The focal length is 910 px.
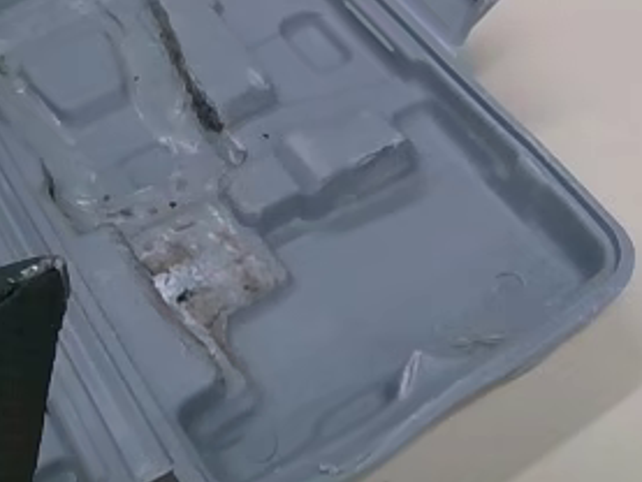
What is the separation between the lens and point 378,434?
0.630ft

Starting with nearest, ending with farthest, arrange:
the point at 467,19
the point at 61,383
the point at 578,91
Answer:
the point at 61,383 < the point at 467,19 < the point at 578,91

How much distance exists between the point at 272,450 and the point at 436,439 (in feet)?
0.127

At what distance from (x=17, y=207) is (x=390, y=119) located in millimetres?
102

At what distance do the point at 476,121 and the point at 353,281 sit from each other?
0.058m

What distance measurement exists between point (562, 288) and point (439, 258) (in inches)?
1.20

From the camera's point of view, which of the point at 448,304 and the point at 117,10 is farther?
the point at 117,10

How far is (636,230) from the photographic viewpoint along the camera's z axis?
0.806 feet

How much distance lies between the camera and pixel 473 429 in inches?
8.38

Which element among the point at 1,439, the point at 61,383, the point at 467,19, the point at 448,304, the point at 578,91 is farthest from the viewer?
the point at 578,91

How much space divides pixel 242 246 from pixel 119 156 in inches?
1.82

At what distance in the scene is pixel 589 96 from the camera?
273 mm

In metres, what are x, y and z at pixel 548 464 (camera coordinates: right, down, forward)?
(0.051, 0.050, 0.208)

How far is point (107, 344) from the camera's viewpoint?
0.207 m

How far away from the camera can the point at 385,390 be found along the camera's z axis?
0.686 ft

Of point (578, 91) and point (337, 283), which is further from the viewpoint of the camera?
point (578, 91)

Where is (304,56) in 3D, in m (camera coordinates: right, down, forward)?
(-0.005, -0.054, 0.266)

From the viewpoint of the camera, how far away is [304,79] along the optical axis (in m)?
0.261

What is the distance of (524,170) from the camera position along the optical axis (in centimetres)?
23.9

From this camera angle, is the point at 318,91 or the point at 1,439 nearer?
the point at 1,439

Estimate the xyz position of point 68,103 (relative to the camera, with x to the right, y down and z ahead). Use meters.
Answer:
(-0.072, -0.040, 0.258)

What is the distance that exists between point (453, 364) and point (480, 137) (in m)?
0.072

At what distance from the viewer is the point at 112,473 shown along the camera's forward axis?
18.7 centimetres
